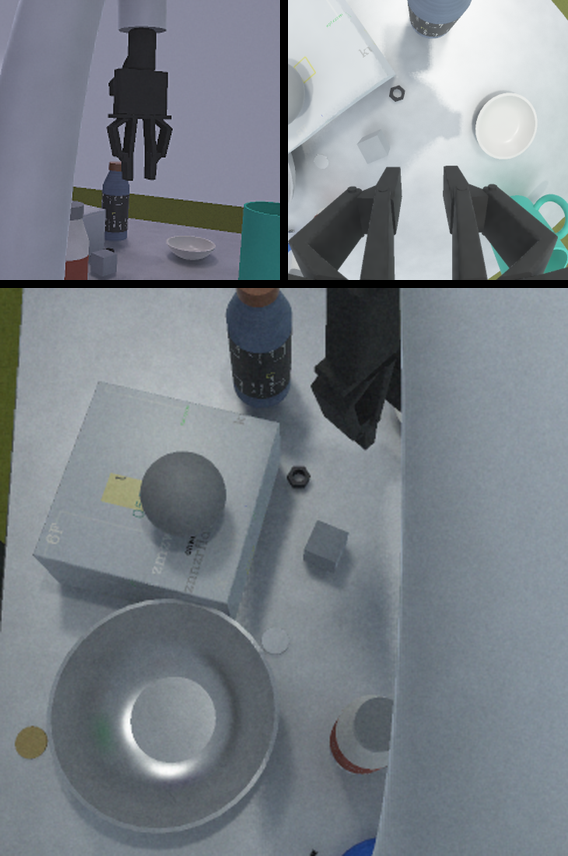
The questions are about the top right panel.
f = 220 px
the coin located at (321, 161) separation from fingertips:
18.3 centimetres
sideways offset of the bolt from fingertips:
22.2 centimetres left
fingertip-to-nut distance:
12.6 centimetres
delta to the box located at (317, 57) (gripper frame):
9.0 centimetres left, 8.6 centimetres up, 5.4 centimetres forward
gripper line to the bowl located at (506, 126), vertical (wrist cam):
1.1 centimetres up
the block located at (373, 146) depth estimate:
23.7 centimetres
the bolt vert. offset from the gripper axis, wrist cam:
16.6 centimetres down
